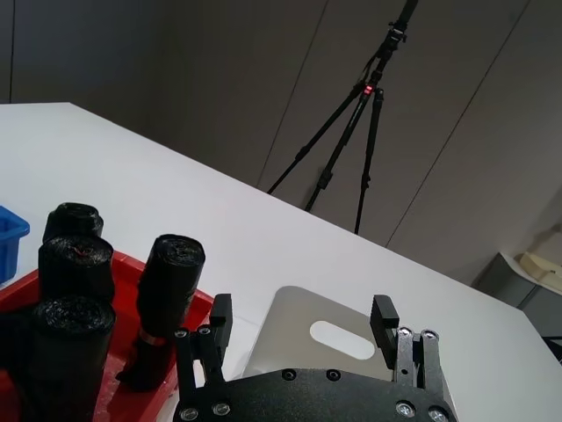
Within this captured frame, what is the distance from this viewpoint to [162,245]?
295mm

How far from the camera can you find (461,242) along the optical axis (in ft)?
8.881

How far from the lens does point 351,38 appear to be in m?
2.481

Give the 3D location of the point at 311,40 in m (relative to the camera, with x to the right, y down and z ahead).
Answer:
(0.210, -1.255, 2.497)

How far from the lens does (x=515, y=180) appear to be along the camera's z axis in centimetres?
246.1

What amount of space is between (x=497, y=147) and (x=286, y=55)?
5.458ft

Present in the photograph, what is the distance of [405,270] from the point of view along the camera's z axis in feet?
3.043

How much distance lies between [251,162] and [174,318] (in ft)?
8.950

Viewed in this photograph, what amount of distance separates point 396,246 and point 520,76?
149.3 centimetres

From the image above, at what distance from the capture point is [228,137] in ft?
9.594

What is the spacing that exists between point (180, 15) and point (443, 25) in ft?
6.216

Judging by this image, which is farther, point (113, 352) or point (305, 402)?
point (113, 352)

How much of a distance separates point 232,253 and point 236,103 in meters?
2.338

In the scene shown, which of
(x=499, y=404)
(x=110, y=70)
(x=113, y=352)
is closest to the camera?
(x=113, y=352)

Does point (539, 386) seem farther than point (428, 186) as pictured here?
No

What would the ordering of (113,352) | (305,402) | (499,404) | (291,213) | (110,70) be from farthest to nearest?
(110,70)
(291,213)
(499,404)
(113,352)
(305,402)

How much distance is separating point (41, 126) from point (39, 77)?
97.5 cm

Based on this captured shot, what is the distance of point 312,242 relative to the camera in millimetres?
846

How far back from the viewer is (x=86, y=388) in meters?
0.218

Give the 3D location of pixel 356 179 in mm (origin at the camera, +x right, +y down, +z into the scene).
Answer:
(619, -283, 2906)

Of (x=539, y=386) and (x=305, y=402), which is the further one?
(x=539, y=386)

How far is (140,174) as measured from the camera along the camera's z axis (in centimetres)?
81.2

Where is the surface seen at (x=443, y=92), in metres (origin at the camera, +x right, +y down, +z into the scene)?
(1.161, -0.868, 2.465)
